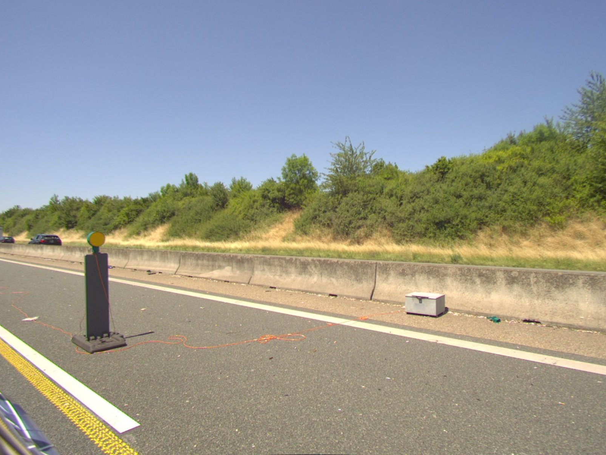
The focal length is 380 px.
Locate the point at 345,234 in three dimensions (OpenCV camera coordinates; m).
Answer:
(3.91, 0.63, 34.45)

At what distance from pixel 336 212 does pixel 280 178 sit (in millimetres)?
9408

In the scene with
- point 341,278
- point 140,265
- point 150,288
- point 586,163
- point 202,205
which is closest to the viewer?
point 341,278

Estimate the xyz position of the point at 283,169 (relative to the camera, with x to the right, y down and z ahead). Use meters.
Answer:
(-2.32, -6.73, 45.10)

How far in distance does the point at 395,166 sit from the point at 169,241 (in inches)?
1243

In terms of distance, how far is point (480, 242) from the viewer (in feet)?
85.6

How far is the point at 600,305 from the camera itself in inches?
212

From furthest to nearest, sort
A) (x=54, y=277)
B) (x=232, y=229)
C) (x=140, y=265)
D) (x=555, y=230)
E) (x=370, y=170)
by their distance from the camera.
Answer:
(x=232, y=229) → (x=370, y=170) → (x=555, y=230) → (x=140, y=265) → (x=54, y=277)

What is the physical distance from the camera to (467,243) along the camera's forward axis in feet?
87.8

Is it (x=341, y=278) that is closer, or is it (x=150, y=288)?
(x=341, y=278)

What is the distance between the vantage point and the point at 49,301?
28.4ft

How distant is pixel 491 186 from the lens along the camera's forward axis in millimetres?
28837

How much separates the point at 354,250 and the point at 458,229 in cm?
781

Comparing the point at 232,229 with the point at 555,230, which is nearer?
the point at 555,230

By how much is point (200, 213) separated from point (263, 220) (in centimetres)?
1372

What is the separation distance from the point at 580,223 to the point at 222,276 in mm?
24504

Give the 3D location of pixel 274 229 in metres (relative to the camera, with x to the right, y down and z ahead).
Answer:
(-3.31, 0.24, 43.50)

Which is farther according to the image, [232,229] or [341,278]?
[232,229]

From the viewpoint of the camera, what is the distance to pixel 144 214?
6548 centimetres

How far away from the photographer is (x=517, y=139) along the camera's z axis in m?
38.8

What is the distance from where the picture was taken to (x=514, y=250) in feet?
73.1

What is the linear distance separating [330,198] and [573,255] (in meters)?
21.9

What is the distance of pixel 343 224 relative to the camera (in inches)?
1366
